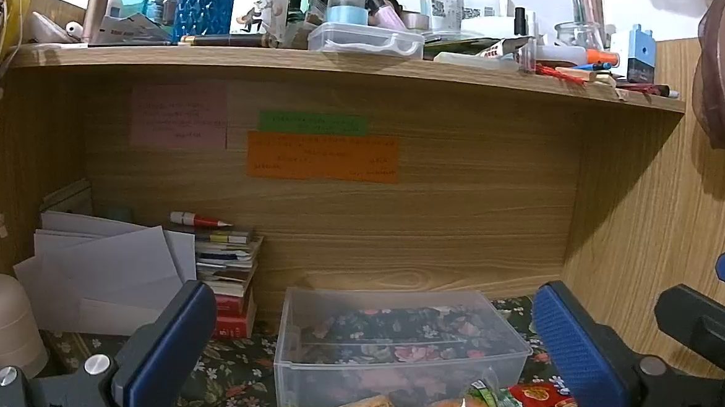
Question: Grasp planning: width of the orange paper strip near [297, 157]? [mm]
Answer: 58 mm

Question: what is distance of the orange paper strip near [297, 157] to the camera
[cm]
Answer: 50.8 cm

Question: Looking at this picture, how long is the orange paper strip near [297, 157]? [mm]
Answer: 207 mm

